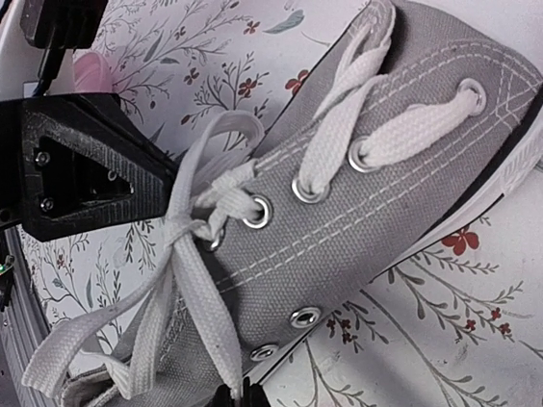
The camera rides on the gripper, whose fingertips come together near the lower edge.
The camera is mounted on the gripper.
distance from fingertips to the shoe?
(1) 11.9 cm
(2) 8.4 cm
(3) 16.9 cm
2
